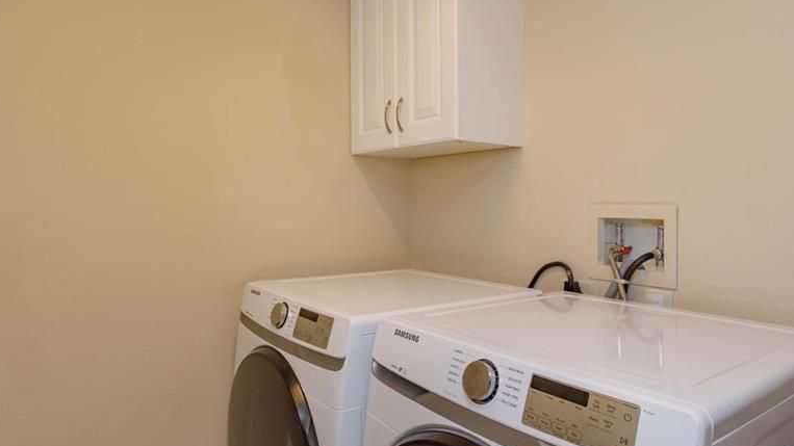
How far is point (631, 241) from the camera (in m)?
1.45
